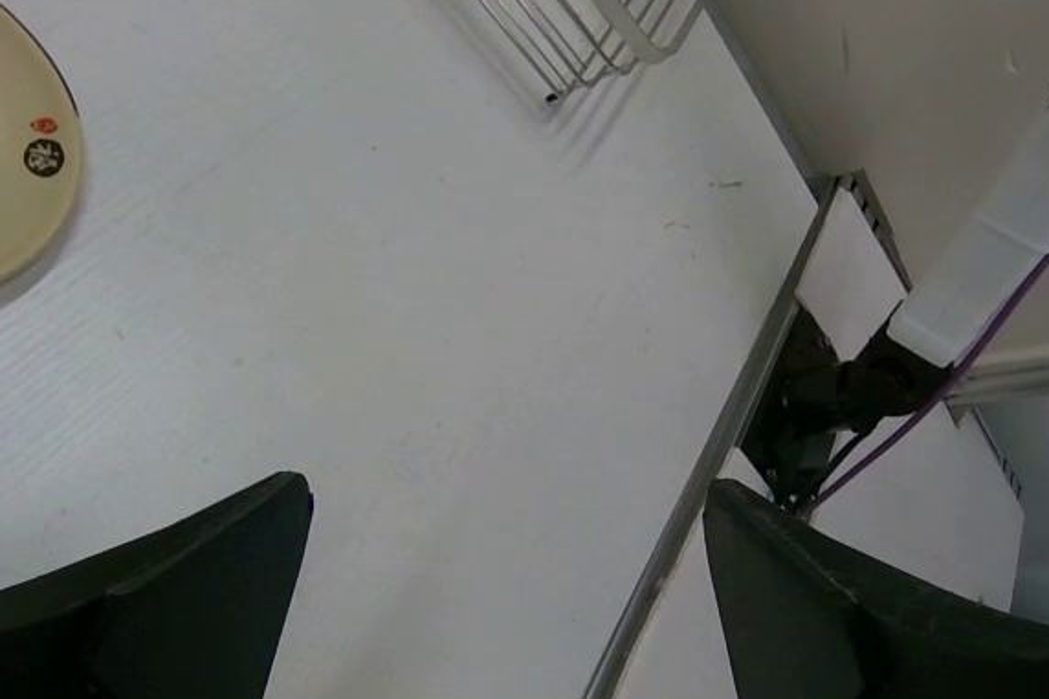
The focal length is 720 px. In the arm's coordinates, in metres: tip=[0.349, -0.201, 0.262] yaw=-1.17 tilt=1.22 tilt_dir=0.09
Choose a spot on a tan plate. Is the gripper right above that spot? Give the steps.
Tan plate: at (2, 145)
Going straight down, the gripper lands at: (187, 533)
Error right in the picture ≈ -0.094 m
Error up in the picture ≈ 0.163 m
Picture right, in the arm's axes = (cos(yaw), sin(yaw)) = (cos(-1.17), sin(-1.17)) = (0.390, -0.921)
Picture up, in the arm's axes = (-sin(yaw), cos(yaw)) = (0.921, 0.390)
Move = error right * picture right + error up * picture up = -0.094 * (0.390, -0.921) + 0.163 * (0.921, 0.390) = (0.113, 0.150) m
Target = tip + move = (0.349, -0.201) + (0.113, 0.150) = (0.462, -0.051) m
Distance to move = sqrt(0.113^2 + 0.150^2) = 0.188 m
Lined up (within 0.02 m)? 0.188 >= 0.02, so no
